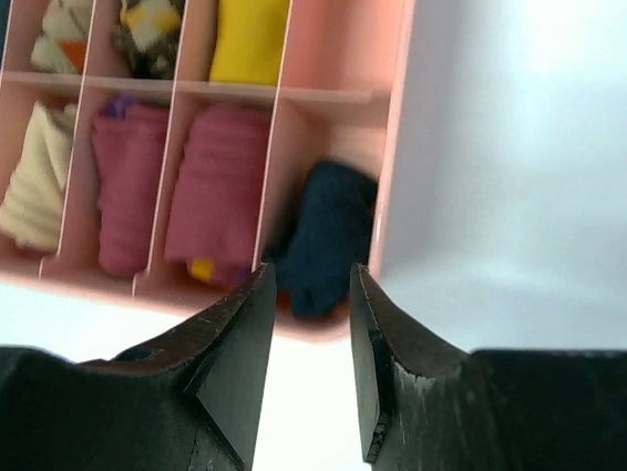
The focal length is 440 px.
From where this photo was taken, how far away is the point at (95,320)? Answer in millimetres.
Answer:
About 321 millimetres
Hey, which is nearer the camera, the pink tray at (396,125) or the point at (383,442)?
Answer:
The point at (383,442)
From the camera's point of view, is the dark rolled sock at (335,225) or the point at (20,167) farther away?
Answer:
The point at (20,167)
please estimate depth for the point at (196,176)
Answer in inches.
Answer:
About 9.0 inches
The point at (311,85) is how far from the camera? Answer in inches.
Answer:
About 10.2 inches
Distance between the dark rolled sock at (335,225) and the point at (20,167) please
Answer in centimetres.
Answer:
About 18.9 centimetres
